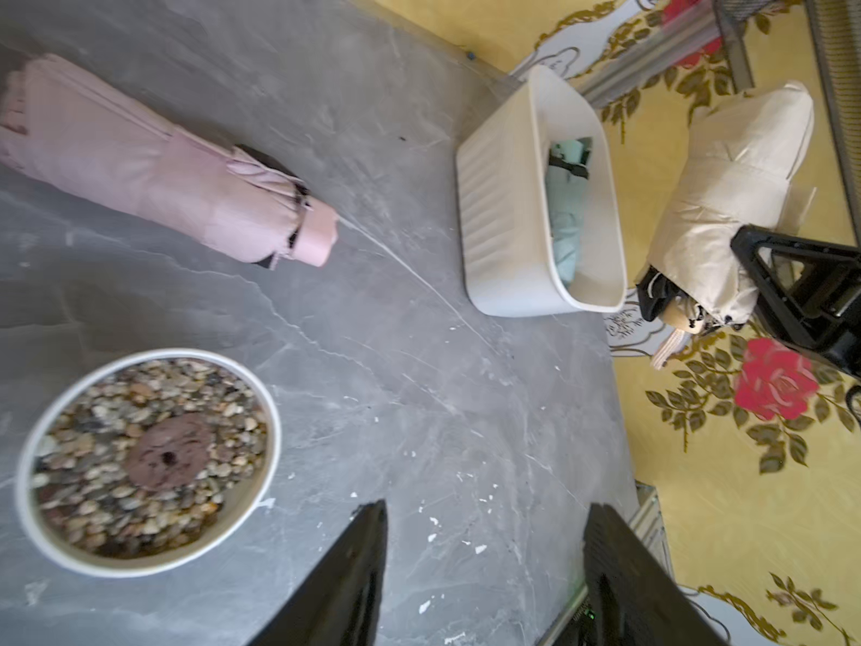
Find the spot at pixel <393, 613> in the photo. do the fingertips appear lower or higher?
higher
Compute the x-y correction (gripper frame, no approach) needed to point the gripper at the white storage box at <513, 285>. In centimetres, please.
right 3.3 centimetres and down 5.2 centimetres
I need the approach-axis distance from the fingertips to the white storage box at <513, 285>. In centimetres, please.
28.3 centimetres
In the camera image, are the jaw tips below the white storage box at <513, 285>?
yes
